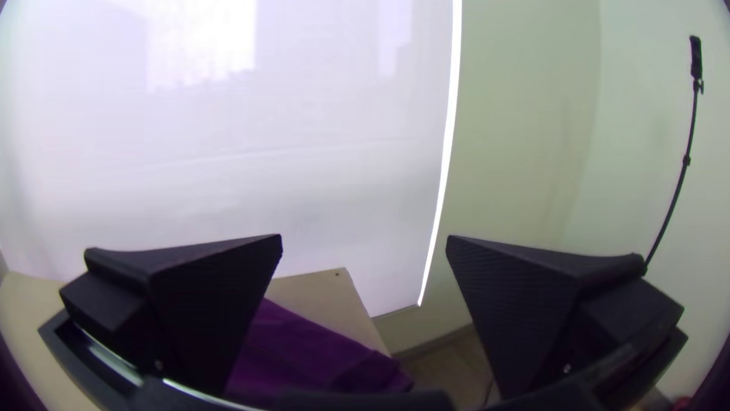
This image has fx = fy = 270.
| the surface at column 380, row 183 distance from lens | 61.2 centimetres |
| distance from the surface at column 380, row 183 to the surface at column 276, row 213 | 24.6 centimetres |
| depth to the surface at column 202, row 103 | 40.7 centimetres |
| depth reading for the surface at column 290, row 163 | 52.0 centimetres |
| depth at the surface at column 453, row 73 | 54.3 centimetres |
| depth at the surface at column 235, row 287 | 7.2 centimetres |
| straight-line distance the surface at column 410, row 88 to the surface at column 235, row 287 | 55.3 centimetres |
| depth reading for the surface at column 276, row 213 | 55.7 centimetres |
